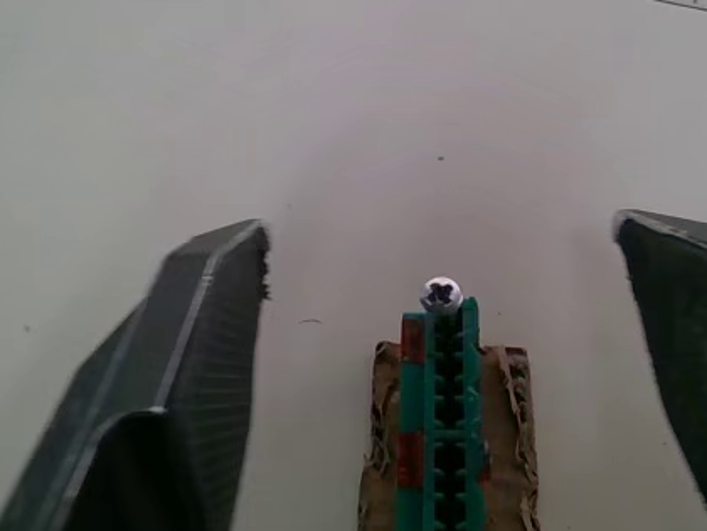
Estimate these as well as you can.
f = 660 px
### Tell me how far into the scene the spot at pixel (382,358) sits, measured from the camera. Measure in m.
0.100m

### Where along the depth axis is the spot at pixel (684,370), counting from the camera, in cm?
8.0cm

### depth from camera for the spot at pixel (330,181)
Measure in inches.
4.9in

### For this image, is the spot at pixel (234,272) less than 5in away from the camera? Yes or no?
yes

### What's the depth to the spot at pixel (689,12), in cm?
13.8cm

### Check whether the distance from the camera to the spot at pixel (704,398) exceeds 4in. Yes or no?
no

